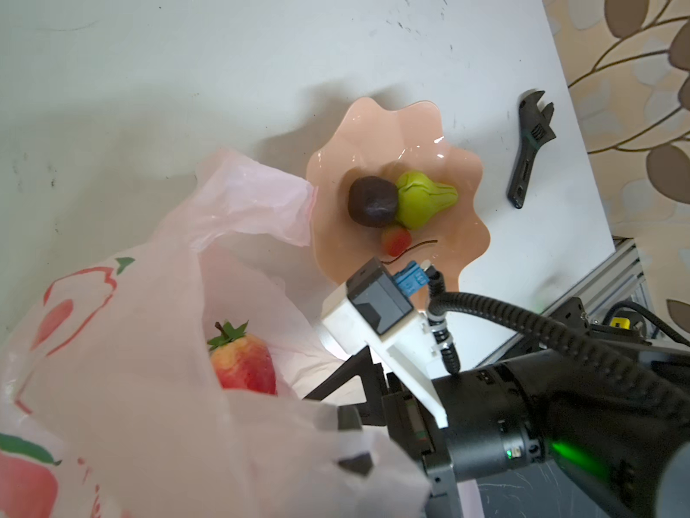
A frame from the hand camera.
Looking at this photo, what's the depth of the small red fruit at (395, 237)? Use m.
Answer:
0.388
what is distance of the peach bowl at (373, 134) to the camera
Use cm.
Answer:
35.5
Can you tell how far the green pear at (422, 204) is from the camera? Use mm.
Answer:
373
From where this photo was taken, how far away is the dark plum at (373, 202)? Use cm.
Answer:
35.3
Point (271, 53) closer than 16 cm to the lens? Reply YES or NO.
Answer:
NO
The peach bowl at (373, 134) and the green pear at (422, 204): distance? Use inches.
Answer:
4.0
